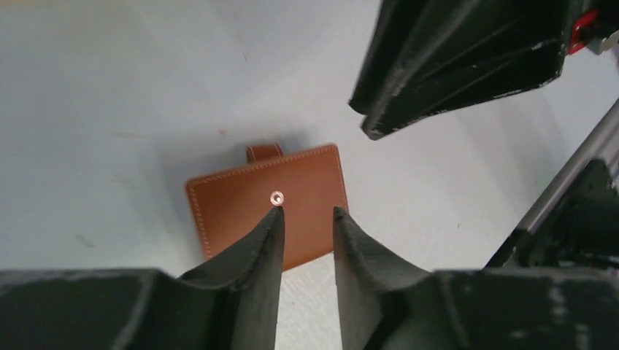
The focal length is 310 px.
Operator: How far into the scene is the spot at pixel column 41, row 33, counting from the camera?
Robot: ~0.178 metres
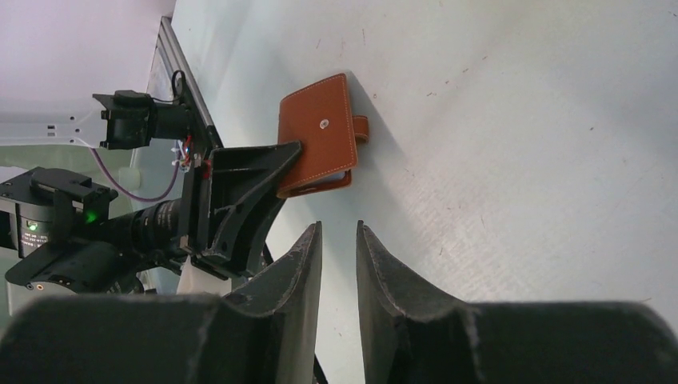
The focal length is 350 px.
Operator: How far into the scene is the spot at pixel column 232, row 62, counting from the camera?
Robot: ~0.512 metres
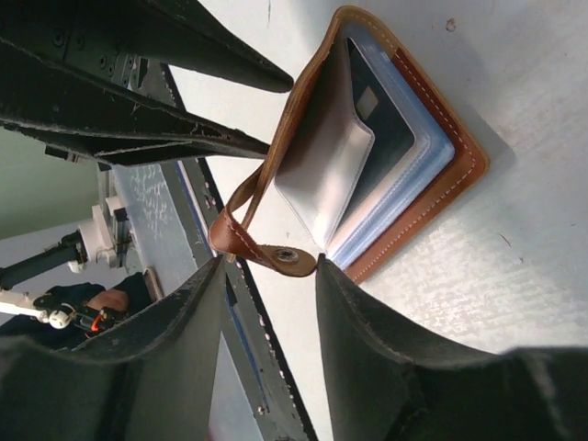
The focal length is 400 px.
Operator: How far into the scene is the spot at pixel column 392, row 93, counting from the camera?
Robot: ~0.146 metres
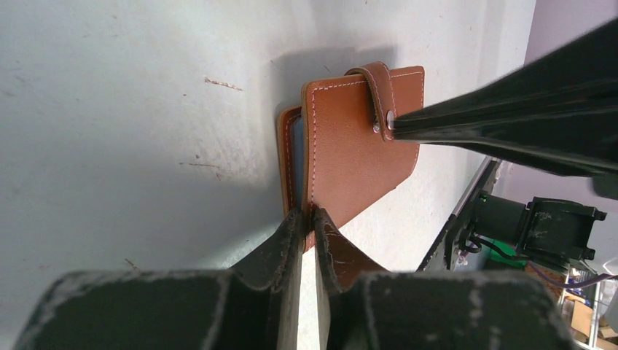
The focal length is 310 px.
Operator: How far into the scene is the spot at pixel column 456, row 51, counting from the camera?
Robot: ~0.271 metres
